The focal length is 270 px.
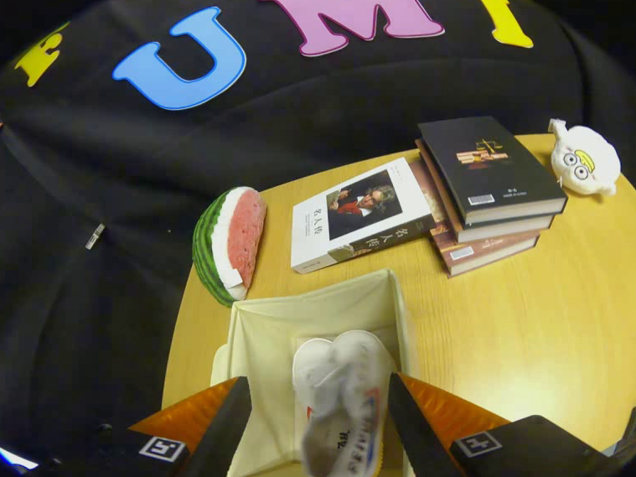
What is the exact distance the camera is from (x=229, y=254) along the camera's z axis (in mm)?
490

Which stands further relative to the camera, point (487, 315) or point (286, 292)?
point (286, 292)

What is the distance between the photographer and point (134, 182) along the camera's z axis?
0.745 metres

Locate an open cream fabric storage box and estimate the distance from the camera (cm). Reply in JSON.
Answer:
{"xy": [323, 305], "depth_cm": 30.0}

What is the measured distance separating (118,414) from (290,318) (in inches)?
33.87

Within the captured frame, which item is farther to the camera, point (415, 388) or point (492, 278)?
point (492, 278)

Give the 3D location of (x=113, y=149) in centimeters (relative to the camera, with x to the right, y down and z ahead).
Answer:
(-61.9, -34.2, 63.1)

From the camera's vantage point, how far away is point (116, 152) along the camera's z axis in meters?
0.643

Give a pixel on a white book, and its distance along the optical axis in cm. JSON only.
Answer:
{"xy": [363, 222], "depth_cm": 44.9}

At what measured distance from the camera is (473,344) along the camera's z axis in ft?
1.004

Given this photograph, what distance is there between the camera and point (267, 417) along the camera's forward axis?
291 mm

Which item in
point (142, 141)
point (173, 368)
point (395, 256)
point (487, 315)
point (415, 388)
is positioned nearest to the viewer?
point (415, 388)

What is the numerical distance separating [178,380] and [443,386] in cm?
55.9

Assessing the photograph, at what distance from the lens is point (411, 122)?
655 mm

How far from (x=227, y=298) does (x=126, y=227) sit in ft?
2.180

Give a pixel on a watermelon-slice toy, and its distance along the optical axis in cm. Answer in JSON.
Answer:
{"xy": [230, 242], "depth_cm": 50.2}

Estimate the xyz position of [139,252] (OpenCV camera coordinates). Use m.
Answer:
(-0.688, 0.039, 0.904)

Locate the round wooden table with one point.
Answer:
(573,313)

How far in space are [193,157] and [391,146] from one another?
561 millimetres

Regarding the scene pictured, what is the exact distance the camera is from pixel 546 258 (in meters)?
0.330

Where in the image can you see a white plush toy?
(583, 158)

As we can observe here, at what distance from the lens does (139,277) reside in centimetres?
89.2
